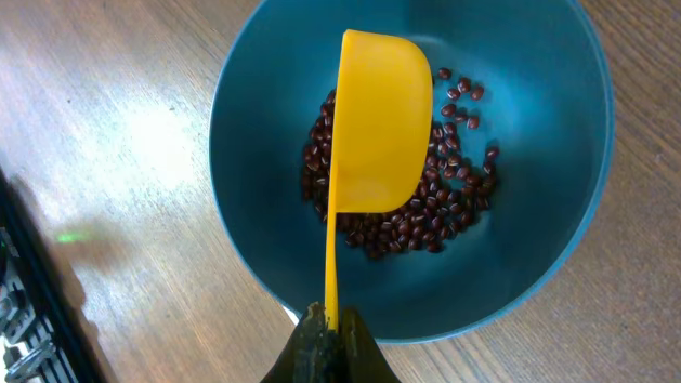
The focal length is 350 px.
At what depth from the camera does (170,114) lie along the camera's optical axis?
33.3 cm

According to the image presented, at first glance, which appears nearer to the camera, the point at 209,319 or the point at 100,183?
the point at 209,319

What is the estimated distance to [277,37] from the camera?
0.181 metres

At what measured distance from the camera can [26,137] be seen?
0.435 meters

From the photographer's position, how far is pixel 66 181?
0.401 meters

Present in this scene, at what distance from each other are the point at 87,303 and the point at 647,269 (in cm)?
49.8

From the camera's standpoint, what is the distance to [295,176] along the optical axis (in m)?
0.220

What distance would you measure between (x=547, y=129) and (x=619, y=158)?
3.15 inches

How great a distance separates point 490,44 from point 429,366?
20.1cm

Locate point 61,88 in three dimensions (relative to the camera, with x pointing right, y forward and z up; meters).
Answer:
(-0.328, 0.405, 0.121)

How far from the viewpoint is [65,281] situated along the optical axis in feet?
1.323

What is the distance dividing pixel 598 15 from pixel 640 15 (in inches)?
0.75

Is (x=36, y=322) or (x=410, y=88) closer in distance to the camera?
(x=410, y=88)

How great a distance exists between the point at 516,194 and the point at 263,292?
20.8 centimetres

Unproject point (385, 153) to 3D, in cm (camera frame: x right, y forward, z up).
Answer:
(1.4, 10.9, 1.2)

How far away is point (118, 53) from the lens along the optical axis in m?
0.364

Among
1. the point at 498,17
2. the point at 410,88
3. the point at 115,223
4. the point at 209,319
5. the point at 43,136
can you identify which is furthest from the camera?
the point at 43,136

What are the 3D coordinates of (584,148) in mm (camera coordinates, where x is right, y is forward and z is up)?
(87, 126, 15)

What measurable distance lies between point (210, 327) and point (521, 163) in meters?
0.284

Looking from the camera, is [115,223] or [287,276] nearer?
[287,276]

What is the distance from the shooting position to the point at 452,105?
0.626 feet

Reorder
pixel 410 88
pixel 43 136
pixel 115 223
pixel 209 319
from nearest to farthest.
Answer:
pixel 410 88
pixel 209 319
pixel 115 223
pixel 43 136

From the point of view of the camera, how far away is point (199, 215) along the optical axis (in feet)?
1.045
